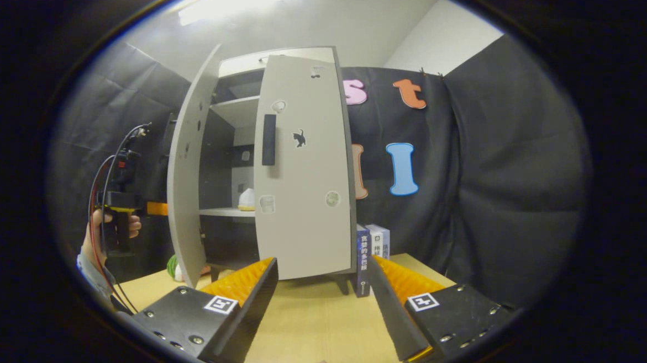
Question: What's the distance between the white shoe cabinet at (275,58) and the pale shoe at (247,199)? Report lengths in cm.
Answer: 58.6 centimetres

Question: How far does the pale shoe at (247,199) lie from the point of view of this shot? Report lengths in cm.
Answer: 51.8 centimetres

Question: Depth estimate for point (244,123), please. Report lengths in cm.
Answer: 77.3 centimetres

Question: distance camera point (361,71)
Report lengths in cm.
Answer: 99.1 centimetres

